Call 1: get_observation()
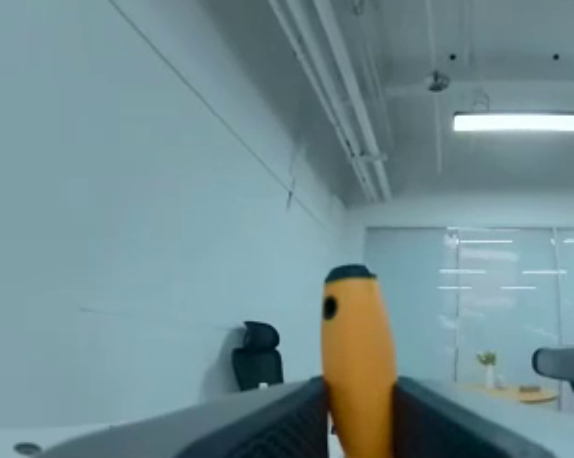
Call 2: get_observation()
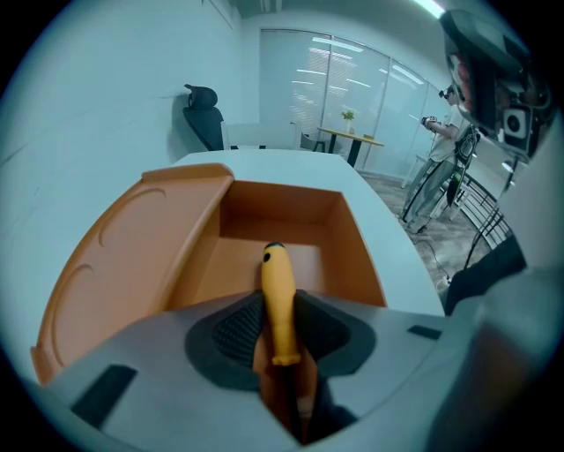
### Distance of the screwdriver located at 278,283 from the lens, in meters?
From the viewpoint of this photo, the screwdriver located at 278,283 is 0.1 m away.

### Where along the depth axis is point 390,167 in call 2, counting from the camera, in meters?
Point 390,167 in call 2 is at a depth of 2.3 m.

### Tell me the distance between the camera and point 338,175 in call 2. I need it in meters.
Looking through the camera, point 338,175 in call 2 is about 0.3 m away.

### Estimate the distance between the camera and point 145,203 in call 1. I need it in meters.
The depth of point 145,203 in call 1 is 1.2 m.

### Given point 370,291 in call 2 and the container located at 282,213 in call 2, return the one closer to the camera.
Of point 370,291 in call 2 and the container located at 282,213 in call 2, the one in front from the camera's view is point 370,291 in call 2.

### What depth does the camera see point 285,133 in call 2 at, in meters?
The picture puts point 285,133 in call 2 at a depth of 0.5 m.

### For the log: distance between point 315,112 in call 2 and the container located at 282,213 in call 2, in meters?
Between point 315,112 in call 2 and the container located at 282,213 in call 2, the distance is 2.6 m.

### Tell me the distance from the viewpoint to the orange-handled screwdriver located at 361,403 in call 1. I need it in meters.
Measured from the camera, the orange-handled screwdriver located at 361,403 in call 1 is 0.1 m away.

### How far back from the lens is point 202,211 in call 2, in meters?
In camera coordinates, point 202,211 in call 2 has a depth of 0.1 m.

